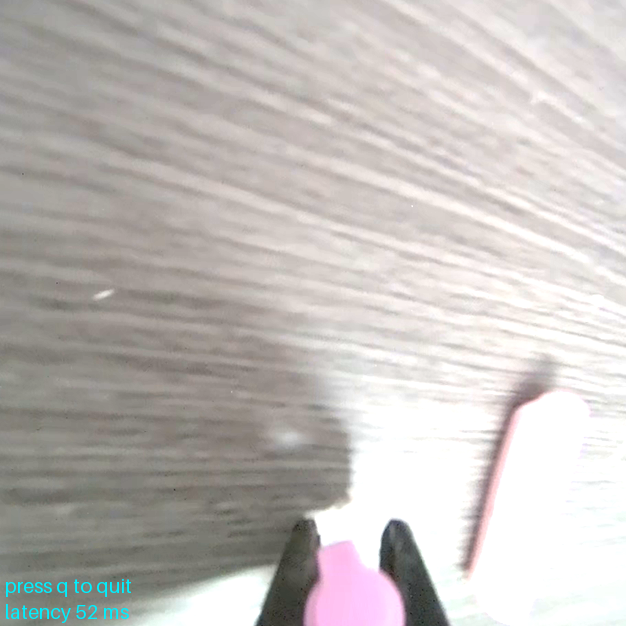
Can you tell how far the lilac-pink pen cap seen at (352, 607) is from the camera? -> About 2.4 inches
